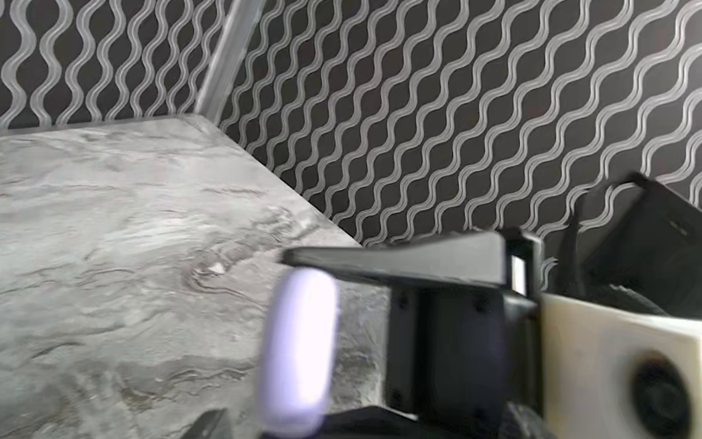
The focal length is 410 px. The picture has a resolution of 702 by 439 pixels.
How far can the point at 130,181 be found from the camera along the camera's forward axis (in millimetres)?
620

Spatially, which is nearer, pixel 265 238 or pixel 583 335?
pixel 583 335

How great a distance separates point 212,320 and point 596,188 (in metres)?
0.605

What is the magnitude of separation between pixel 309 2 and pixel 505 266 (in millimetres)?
770

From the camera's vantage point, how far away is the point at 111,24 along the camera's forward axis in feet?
2.082

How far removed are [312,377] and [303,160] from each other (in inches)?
30.89

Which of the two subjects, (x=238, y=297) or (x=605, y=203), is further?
(x=605, y=203)

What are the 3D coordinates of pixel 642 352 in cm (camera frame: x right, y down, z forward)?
(7.8, 3.3, 10.9)

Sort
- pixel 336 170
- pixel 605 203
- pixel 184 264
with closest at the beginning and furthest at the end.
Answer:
pixel 184 264 → pixel 605 203 → pixel 336 170

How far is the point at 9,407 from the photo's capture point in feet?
1.143

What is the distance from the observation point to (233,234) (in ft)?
2.126

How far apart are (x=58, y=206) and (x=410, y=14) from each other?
598 mm

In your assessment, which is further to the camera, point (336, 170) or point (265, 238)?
point (336, 170)

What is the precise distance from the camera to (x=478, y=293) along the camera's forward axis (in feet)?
0.537

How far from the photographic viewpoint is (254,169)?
828mm

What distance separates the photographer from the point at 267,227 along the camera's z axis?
0.707m

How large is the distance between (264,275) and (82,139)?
332 mm

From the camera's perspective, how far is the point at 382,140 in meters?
0.798

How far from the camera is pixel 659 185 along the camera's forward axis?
19.4 centimetres

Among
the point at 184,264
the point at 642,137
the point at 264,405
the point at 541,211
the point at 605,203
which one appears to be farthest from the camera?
the point at 541,211

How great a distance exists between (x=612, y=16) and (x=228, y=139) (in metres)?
0.718

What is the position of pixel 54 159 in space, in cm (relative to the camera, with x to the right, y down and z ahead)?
(-39.7, -7.7, 57.3)

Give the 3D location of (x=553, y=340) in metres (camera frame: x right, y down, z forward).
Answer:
(0.077, 0.042, 0.155)
